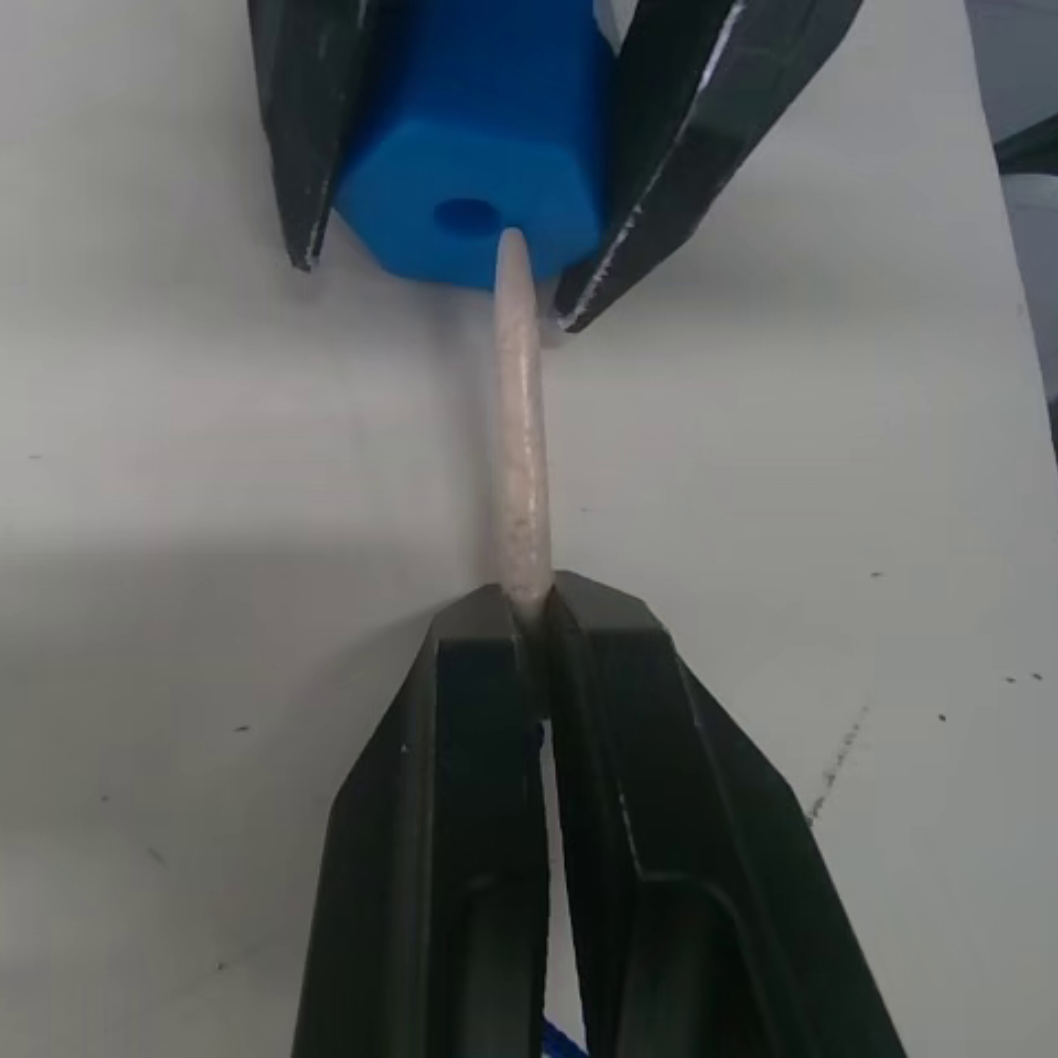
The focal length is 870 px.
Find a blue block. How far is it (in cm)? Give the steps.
Pixel: (479, 142)
Edge pixels: (354, 136), (605, 147)
Size in pixels = sqrt((605 - 354)**2 + (147 - 136)**2) = 251 px
True size ~ 2.5 cm
Distance = focal length * true size / size in pixels = 870 * 2.5 / 251 = 8.7 cm
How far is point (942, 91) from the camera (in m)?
0.134
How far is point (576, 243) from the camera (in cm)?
9.6
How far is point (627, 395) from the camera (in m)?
0.112
